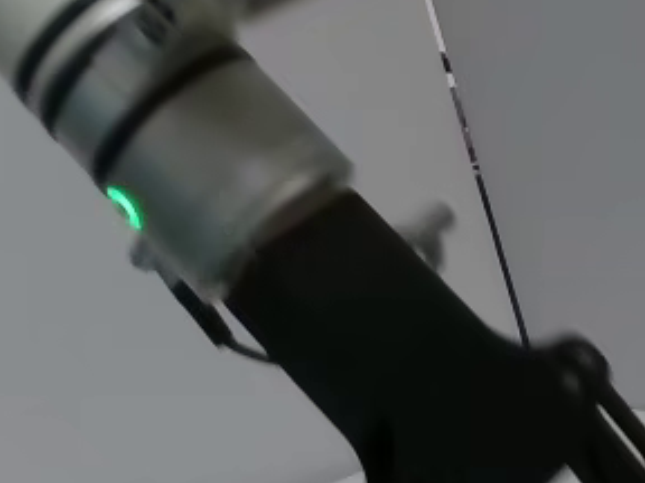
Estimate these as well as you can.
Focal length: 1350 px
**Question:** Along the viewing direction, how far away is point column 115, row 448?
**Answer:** 870 millimetres.

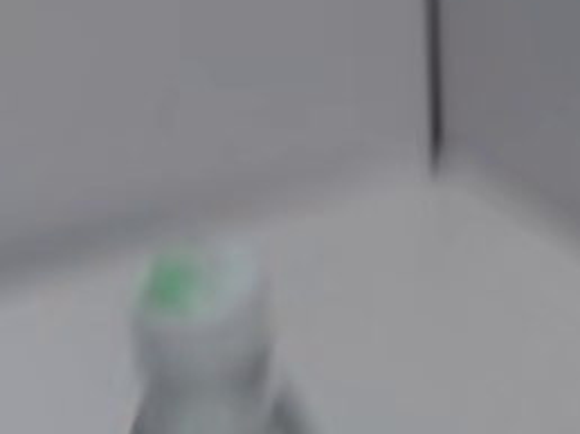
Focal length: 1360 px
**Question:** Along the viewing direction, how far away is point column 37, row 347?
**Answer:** 705 millimetres.

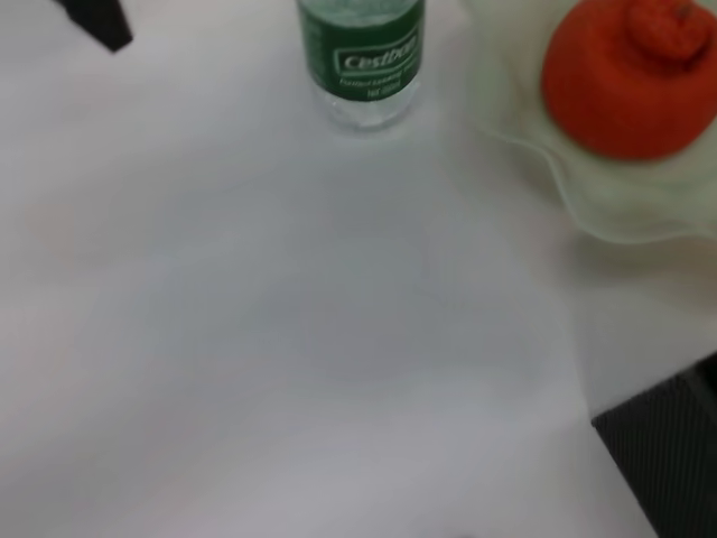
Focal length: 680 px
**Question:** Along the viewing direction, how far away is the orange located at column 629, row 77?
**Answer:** 314 millimetres.

